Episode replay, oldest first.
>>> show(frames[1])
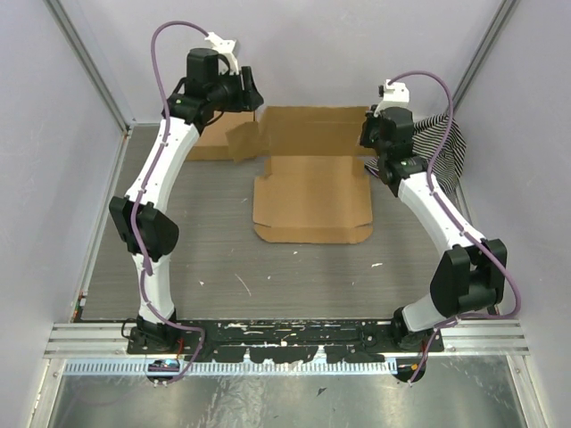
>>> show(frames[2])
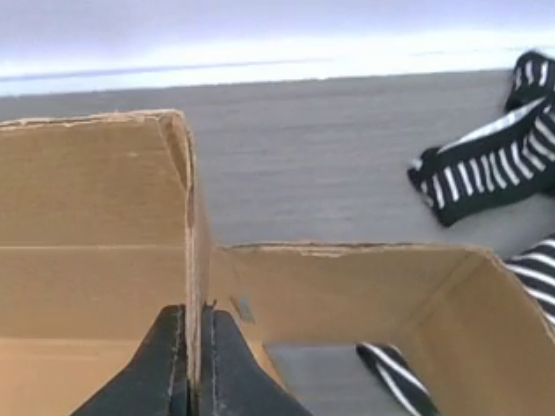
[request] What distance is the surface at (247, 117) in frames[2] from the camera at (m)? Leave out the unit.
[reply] 0.495
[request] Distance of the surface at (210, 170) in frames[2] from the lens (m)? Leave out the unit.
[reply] 0.476
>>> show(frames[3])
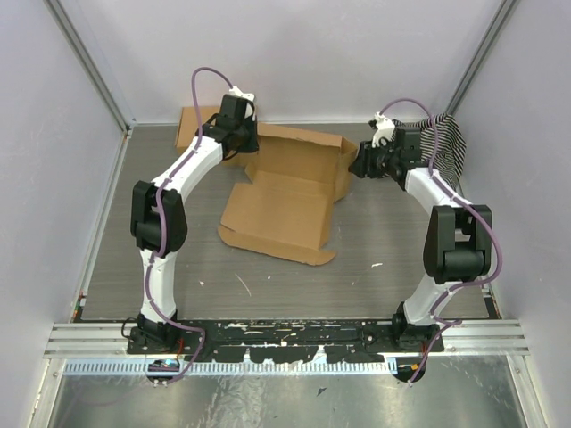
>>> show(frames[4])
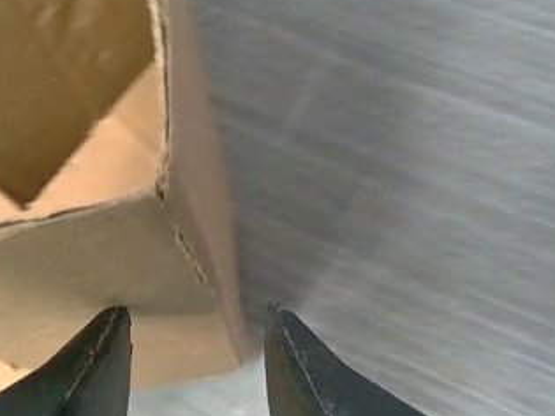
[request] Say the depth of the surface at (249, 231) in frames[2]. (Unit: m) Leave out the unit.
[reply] 0.455
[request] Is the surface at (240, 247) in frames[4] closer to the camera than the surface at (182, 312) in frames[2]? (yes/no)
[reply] No
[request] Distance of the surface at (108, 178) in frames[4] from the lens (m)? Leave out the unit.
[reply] 0.283
